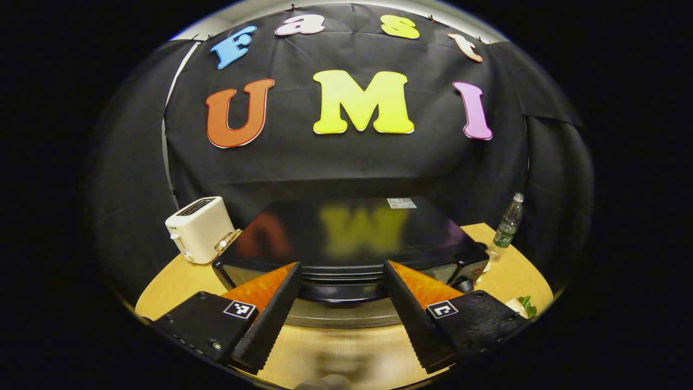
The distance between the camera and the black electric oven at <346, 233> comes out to 19.7 centimetres.
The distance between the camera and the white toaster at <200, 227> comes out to 31.4 centimetres.
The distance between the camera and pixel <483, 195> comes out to 55.5 centimetres.
